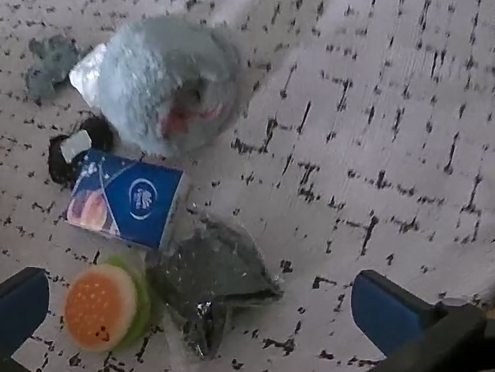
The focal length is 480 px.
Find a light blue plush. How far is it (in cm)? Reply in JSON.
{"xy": [166, 82], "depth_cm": 26.6}
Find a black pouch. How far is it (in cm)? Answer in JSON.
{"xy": [72, 152], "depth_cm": 33.4}
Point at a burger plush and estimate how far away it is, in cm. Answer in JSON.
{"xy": [105, 309], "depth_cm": 25.4}
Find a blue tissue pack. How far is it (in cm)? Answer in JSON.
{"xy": [131, 207], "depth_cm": 28.5}
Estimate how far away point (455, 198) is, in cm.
25.1
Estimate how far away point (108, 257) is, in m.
0.298
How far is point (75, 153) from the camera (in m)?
0.331
